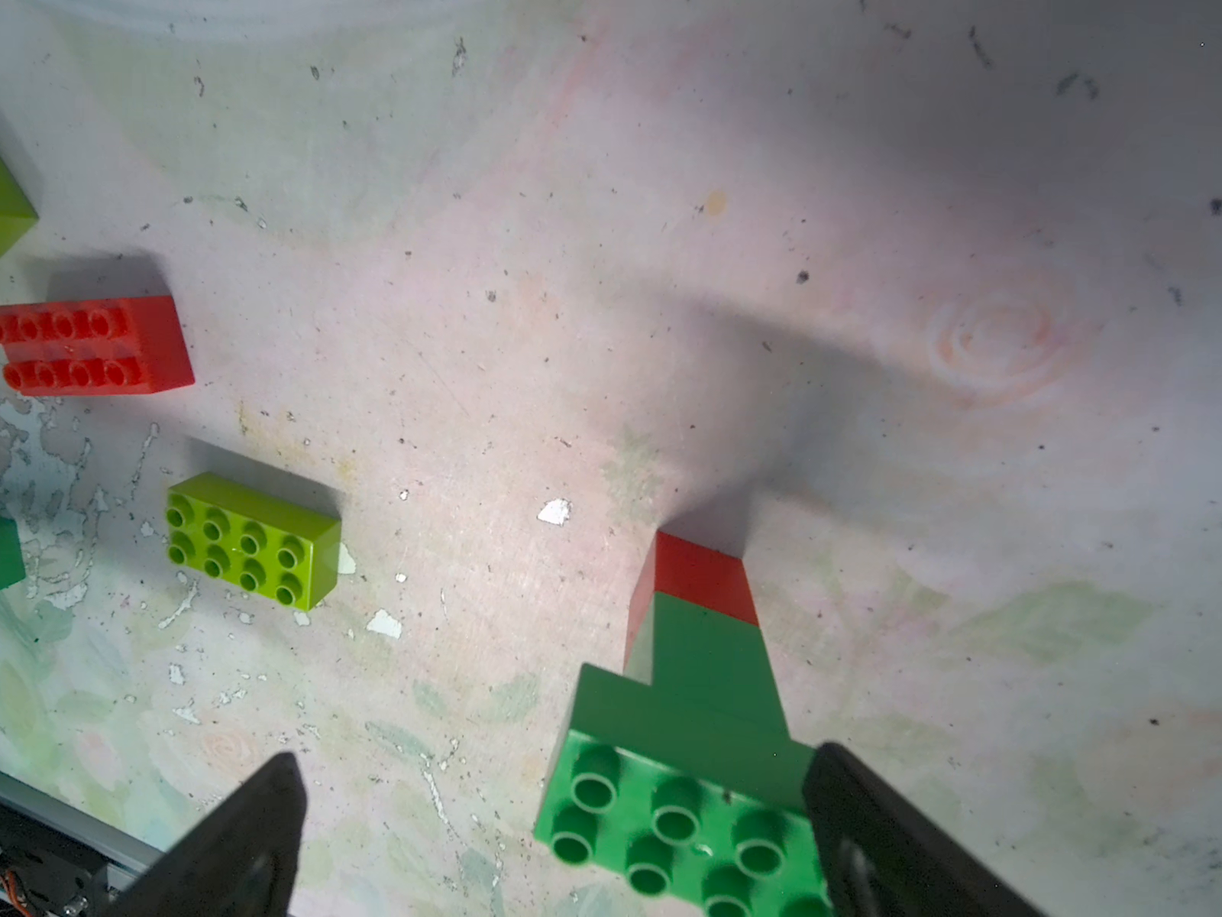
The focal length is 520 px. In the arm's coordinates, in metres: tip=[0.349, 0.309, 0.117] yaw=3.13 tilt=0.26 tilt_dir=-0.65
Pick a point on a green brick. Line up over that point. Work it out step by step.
Green brick: pixel (260, 542)
Spot straight below the gripper: (554, 740)
Gap right in the picture ≈ -0.132 m
Gap up in the picture ≈ -0.009 m, ignoring height (the point only appears above the landing spot because of the viewpoint)
Picture right, in the arm's axes = (cos(yaw), sin(yaw)) = (cos(3.13), sin(3.13)) = (-1.000, 0.012)
Picture up, in the arm's axes = (-sin(yaw), cos(yaw)) = (-0.012, -1.000)
Move = gap right × picture right + gap up × picture up = -0.132 × (-1.000, 0.012) + (-0.009) × (-0.012, -1.000) = (0.132, 0.007) m
New position = tip + move = (0.349, 0.309) + (0.132, 0.007) = (0.481, 0.316) m
Distance to move = √(0.132² + 0.007²) = 0.132 m
Lined up before the move (within 0.02 m)? 0.132 ≥ 0.02, so no
